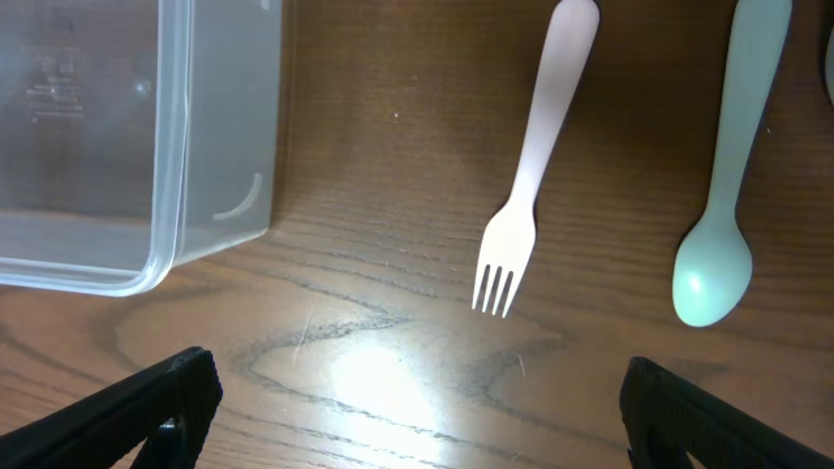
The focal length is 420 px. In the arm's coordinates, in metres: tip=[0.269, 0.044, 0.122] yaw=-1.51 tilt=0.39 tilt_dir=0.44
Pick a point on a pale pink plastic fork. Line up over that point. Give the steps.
Pale pink plastic fork: pixel (508, 241)
Going straight down, the gripper lands at: (451, 281)
Gap right in the image ≈ 0.030 m
Gap up in the image ≈ 0.022 m
Image right, in the arm's axes = (cos(yaw), sin(yaw)) = (cos(-1.51), sin(-1.51)) = (0.061, -0.998)
Image up, in the arm's axes = (-sin(yaw), cos(yaw)) = (0.998, 0.061)
Move = gap right × image right + gap up × image up = 0.030 × (0.061, -0.998) + 0.022 × (0.998, 0.061) = (0.024, -0.029) m
Goal = tip + move = (0.269, 0.044) + (0.024, -0.029) = (0.293, 0.015) m
Length of the move = √(0.024² + (-0.029)²) = 0.038 m
Already lined up (within 0.02 m)? 0.038 ≥ 0.02, so no
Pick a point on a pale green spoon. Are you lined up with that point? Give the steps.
Pale green spoon: pixel (713, 261)
Going straight down, the gripper lands at: (451, 281)
Gap right in the image ≈ 0.125 m
Gap up in the image ≈ 0.015 m
Image right, in the arm's axes = (cos(yaw), sin(yaw)) = (cos(-1.51), sin(-1.51)) = (0.061, -0.998)
Image up, in the arm's axes = (-sin(yaw), cos(yaw)) = (0.998, 0.061)
Move = gap right × image right + gap up × image up = 0.125 × (0.061, -0.998) + 0.015 × (0.998, 0.061) = (0.023, -0.124) m
Goal = tip + move = (0.269, 0.044) + (0.023, -0.124) = (0.292, -0.080) m
Length of the move = √(0.023² + (-0.124)²) = 0.126 m
Lined up (within 0.02 m)? 0.126 ≥ 0.02, so no
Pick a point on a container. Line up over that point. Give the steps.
Container: pixel (140, 77)
Going straight down, the gripper lands at: (451, 281)
Gap right in the image ≈ -0.178 m
Gap up in the image ≈ 0.113 m
Image right, in the arm's axes = (cos(yaw), sin(yaw)) = (cos(-1.51), sin(-1.51)) = (0.061, -0.998)
Image up, in the arm's axes = (-sin(yaw), cos(yaw)) = (0.998, 0.061)
Move = gap right × image right + gap up × image up = -0.178 × (0.061, -0.998) + 0.113 × (0.998, 0.061) = (0.102, 0.185) m
Goal = tip + move = (0.269, 0.044) + (0.102, 0.185) = (0.371, 0.229) m
Length of the move = √(0.102² + 0.185²) = 0.211 m
Already lined up (within 0.02 m)? 0.211 ≥ 0.02, so no
